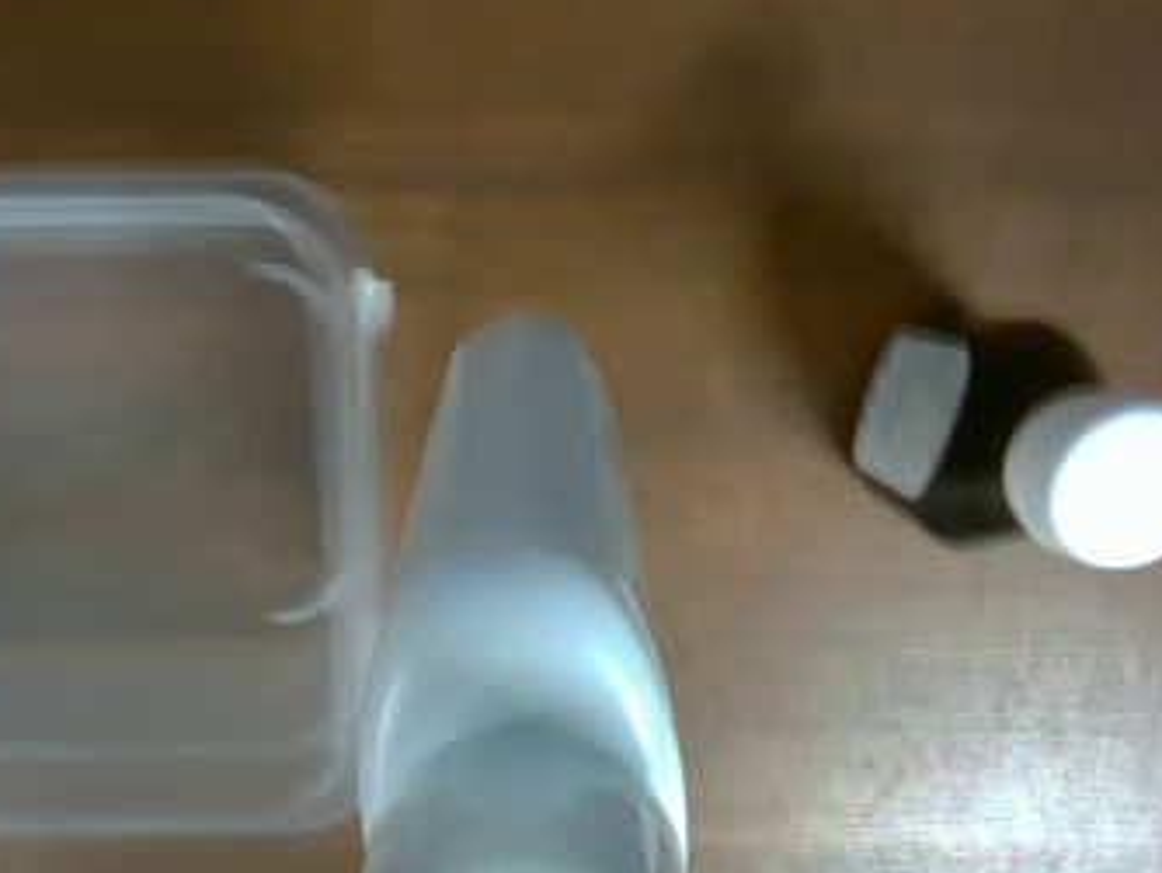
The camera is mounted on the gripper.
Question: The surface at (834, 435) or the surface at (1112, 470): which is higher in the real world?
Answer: surface at (1112, 470)

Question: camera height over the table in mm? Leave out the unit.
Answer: 314

